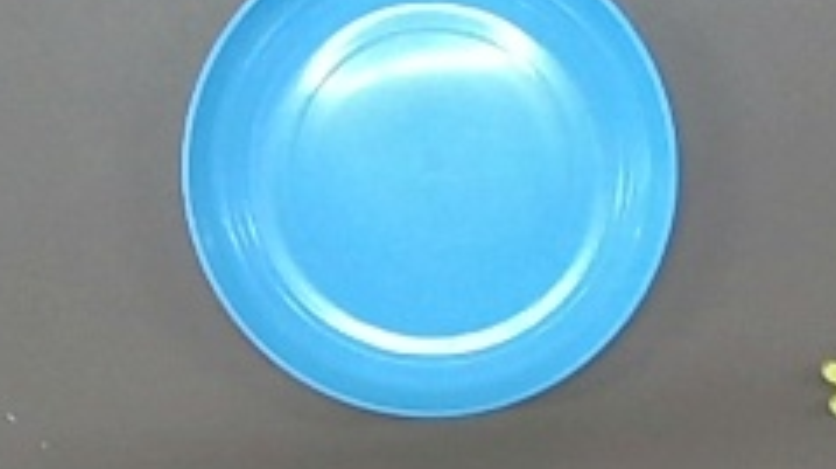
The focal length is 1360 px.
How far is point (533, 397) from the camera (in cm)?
57.6
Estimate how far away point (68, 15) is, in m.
0.559
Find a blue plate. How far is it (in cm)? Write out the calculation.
Pixel: (431, 145)
Endpoints: (183, 169), (676, 169)
Size in pixels = 676 − 183 = 493 px
Actual size ≈ 19.7 cm
Distance = focal length × actual size ÷ size in pixels = 1360 × 19.7 ÷ 493 = 54.3 cm
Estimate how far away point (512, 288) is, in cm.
56.3
